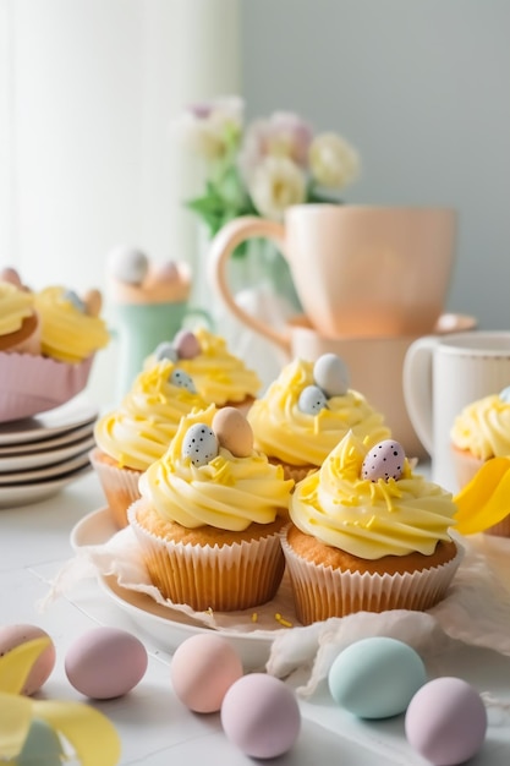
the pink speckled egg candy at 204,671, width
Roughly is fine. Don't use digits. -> one inch
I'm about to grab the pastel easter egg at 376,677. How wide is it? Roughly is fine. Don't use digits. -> one inch
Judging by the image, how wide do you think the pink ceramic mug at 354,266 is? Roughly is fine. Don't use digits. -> three inches
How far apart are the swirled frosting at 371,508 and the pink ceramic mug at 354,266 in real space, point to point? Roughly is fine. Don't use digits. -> twelve inches
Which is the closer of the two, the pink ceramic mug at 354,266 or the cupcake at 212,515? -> the cupcake
